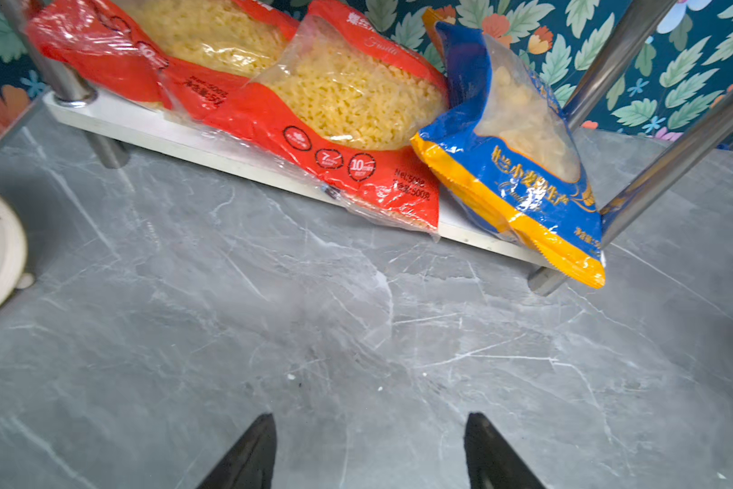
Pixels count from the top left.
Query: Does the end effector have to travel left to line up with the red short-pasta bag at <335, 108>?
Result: yes
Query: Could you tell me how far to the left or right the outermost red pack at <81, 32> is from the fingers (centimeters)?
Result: left by 20.6cm
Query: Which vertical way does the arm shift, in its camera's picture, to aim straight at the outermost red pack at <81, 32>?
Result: up
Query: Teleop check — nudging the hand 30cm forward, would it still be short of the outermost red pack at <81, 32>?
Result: no
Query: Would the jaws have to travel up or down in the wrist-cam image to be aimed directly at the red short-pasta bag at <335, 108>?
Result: up
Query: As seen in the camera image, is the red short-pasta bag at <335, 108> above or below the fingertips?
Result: above
